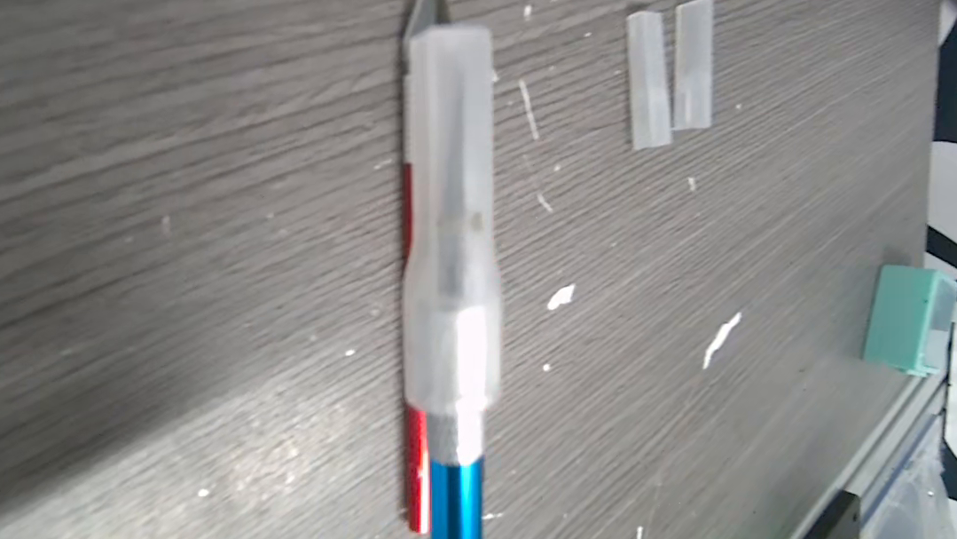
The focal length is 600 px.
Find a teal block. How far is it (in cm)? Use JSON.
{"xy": [918, 293], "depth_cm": 37.1}
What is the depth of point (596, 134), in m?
0.195
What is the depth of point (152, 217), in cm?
11.7
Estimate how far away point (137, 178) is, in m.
0.115
